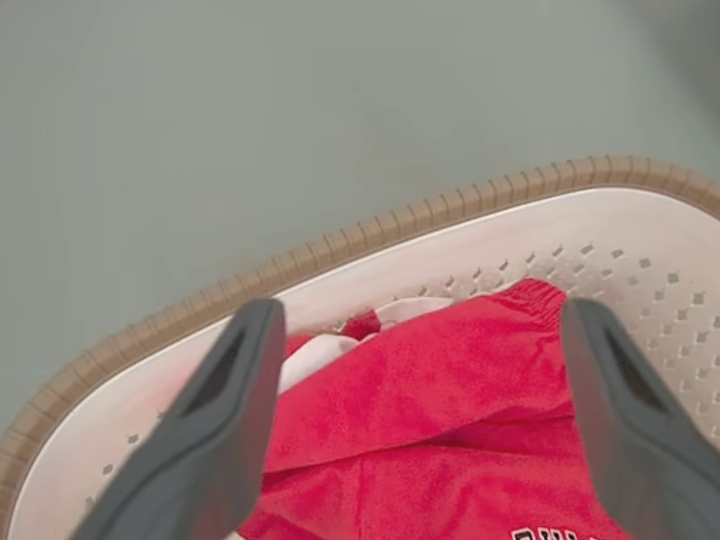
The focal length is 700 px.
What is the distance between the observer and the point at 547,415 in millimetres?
266

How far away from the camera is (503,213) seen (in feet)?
0.856

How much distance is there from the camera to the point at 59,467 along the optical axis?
24.0cm

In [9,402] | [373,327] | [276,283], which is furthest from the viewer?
[9,402]

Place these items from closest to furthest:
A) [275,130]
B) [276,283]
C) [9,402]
[276,283], [9,402], [275,130]

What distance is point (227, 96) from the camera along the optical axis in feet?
1.602

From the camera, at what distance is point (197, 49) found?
50.7 centimetres

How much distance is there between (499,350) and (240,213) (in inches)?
9.10

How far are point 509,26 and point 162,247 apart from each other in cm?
29.6

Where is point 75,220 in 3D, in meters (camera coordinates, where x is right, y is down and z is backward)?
(-0.174, -0.031, -0.449)

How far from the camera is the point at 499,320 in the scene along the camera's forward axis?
0.271 meters

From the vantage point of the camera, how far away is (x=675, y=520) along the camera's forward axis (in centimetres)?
6.4

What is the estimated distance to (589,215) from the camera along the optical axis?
0.890ft

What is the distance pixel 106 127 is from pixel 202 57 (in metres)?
0.083

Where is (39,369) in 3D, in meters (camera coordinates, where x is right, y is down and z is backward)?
(-0.177, 0.055, -0.406)

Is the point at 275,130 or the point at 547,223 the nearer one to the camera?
the point at 547,223

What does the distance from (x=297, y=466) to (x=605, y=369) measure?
0.195 m

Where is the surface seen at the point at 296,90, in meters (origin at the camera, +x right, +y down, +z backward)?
(-0.043, -0.125, -0.489)

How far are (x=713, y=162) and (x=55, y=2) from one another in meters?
0.487

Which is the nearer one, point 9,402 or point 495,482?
point 495,482

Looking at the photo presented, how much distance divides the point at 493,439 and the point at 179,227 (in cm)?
25.6

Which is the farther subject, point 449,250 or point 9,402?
point 9,402

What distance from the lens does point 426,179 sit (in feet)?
1.490
